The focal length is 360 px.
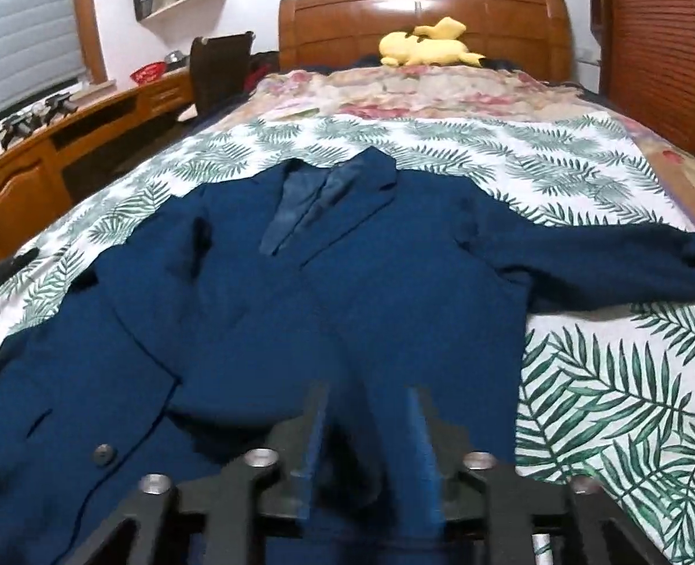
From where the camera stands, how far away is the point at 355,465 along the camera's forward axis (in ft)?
0.47

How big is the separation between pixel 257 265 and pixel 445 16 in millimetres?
1646

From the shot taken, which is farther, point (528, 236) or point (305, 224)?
point (305, 224)

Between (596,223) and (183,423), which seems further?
(596,223)

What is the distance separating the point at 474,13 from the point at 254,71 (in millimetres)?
1076

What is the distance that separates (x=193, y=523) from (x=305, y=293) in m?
0.22

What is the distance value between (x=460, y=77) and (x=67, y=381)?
1.42 m

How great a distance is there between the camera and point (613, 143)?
473 millimetres

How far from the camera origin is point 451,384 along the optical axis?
0.19 m

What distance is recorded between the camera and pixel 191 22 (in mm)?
1602

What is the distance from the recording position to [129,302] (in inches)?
11.28

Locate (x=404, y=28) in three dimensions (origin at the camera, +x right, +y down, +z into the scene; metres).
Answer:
(0.247, -1.207, 1.357)

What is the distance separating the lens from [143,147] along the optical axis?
4.567 feet

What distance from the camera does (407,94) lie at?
44.31 inches

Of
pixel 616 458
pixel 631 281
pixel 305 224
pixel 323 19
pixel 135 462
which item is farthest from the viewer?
pixel 323 19

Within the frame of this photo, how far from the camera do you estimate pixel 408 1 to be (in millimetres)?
1296

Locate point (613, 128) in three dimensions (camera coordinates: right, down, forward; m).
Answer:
(0.514, -0.313, 0.504)

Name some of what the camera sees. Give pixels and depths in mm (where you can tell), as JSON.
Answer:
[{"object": "navy jacket", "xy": [274, 286], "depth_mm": 292}, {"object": "headboard", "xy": [424, 14], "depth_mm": 1302}, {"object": "dark blue jacket", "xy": [274, 321]}, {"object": "dark button", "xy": [104, 454], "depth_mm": 164}]
